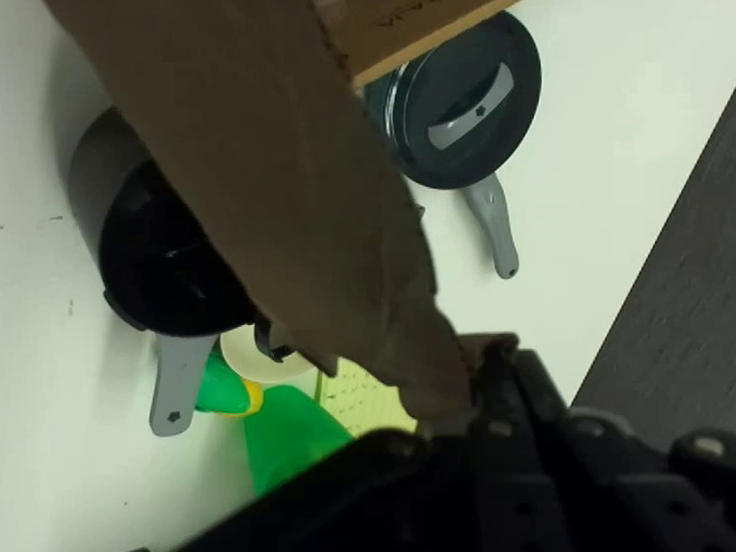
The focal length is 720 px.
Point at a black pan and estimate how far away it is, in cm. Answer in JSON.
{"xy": [173, 292], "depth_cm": 37.6}
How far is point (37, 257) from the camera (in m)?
0.404
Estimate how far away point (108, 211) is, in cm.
31.6
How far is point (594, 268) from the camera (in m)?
0.615
